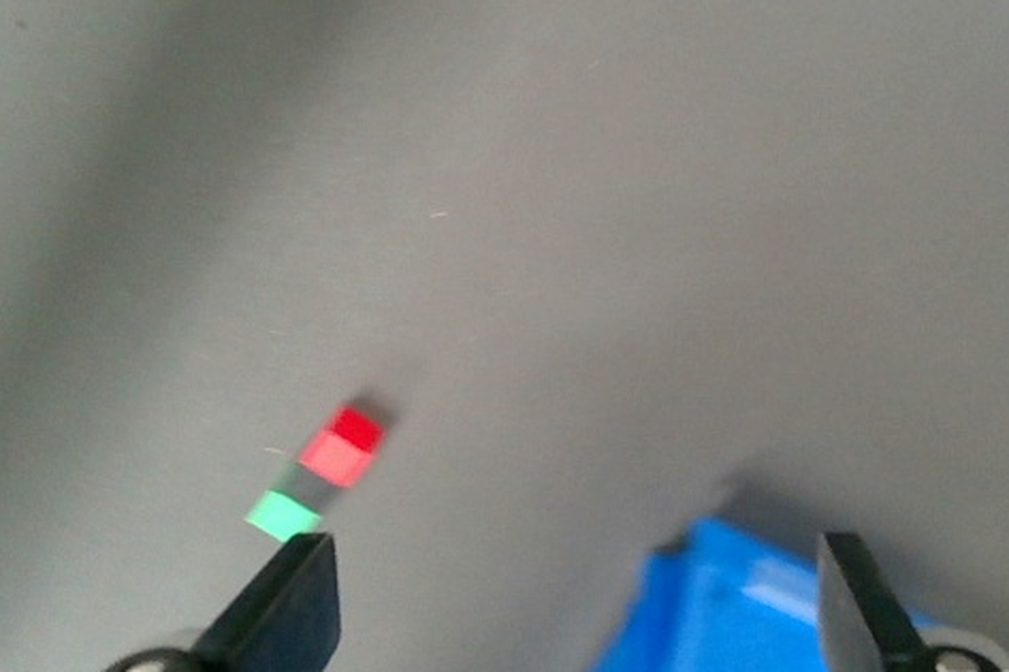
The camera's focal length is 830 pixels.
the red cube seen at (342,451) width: 42 mm
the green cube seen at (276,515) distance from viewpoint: 620 mm
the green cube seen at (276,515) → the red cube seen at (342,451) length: 79 mm
